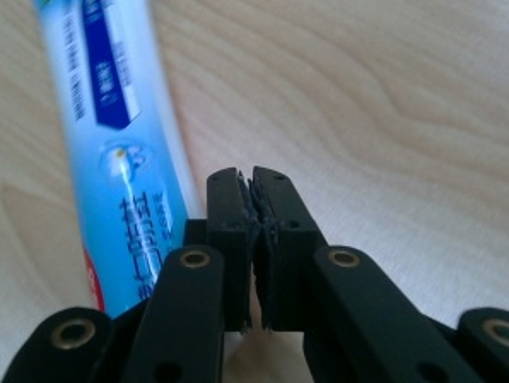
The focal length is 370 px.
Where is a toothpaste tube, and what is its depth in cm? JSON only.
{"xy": [137, 197], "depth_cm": 12.4}
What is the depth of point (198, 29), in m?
0.169
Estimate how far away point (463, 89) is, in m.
0.136
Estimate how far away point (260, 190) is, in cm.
9.6
